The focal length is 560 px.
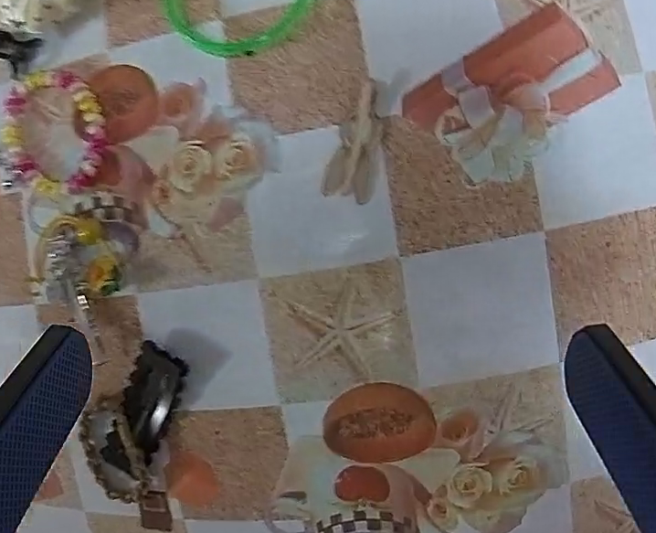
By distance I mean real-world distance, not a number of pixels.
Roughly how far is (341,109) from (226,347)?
0.13 m

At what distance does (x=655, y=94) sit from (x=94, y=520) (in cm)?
38.2

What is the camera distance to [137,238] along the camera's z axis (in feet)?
0.90

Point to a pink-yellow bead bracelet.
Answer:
(53, 128)

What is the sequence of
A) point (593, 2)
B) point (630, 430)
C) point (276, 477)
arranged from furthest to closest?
1. point (276, 477)
2. point (593, 2)
3. point (630, 430)

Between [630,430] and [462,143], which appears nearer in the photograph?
[630,430]

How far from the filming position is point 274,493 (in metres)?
0.27

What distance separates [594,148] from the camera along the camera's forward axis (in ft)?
0.78

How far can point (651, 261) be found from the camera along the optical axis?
23.7cm

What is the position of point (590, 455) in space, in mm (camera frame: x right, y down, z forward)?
(128, 98, 247)

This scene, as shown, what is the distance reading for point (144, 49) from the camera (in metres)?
0.26

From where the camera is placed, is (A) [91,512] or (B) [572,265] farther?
(A) [91,512]

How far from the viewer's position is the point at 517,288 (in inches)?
9.76

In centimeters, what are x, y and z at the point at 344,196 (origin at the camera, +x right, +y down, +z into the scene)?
(0.8, -3.2, 25.6)

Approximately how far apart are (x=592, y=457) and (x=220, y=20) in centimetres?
28.6

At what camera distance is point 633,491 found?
8.1 centimetres

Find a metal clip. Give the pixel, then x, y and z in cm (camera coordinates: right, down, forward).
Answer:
[80,247], at (-13.0, -0.7, 27.8)

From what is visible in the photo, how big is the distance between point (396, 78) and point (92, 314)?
19.7cm

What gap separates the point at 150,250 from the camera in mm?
273
